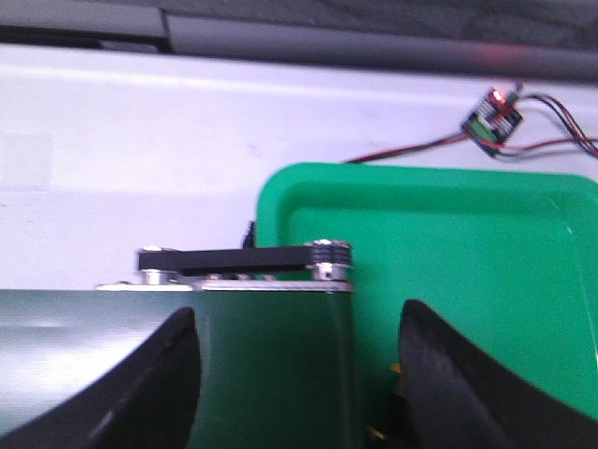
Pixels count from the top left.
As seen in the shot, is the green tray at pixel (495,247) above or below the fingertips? above
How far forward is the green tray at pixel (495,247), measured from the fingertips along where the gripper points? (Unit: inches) 8.2
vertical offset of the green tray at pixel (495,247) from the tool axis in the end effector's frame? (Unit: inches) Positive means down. 2.7
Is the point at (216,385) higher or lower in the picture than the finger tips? lower
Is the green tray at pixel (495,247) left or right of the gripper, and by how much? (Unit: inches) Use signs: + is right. 5.5
